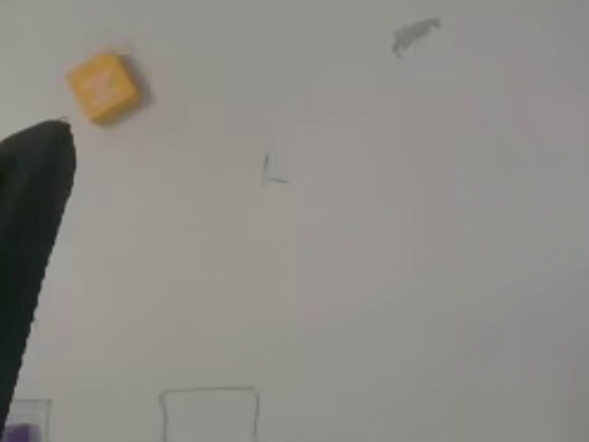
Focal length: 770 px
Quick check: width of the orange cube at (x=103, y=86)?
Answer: 33 mm
